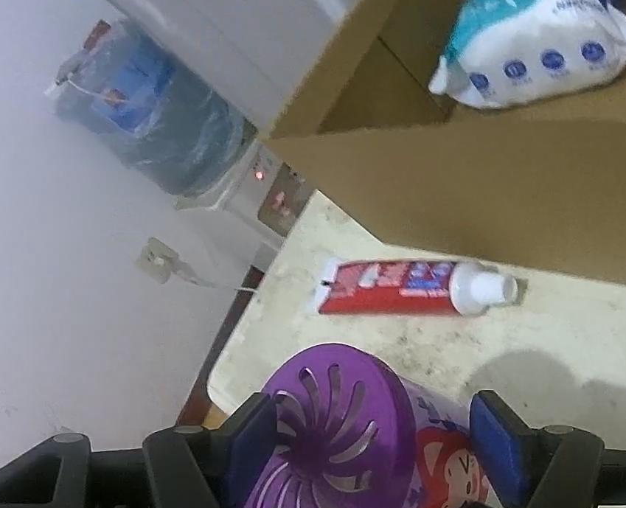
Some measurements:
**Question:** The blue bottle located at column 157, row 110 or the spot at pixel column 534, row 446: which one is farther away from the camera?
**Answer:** blue bottle located at column 157, row 110

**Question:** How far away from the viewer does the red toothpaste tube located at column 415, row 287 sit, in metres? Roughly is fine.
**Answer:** 0.29

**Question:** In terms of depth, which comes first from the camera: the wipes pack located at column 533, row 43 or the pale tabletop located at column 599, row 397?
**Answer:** pale tabletop

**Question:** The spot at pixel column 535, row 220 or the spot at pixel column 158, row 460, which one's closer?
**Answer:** spot at pixel column 158, row 460

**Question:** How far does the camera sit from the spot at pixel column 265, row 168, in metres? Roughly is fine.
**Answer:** 1.21

